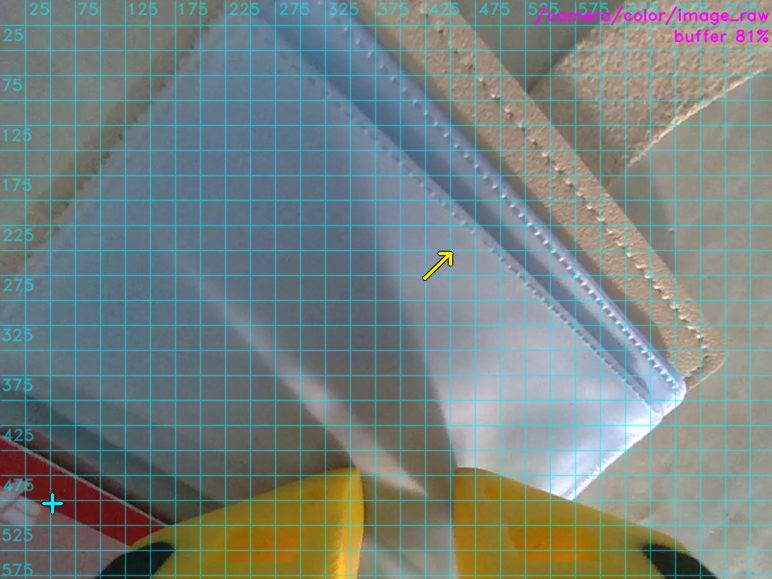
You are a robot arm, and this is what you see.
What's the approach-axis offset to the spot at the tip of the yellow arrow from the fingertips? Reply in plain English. It's 0.3 inches.
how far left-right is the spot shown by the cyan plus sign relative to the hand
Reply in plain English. Roughly 2.2 inches to the left.
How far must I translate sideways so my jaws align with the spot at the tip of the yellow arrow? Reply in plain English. I'd say 0.3 inches to the right.
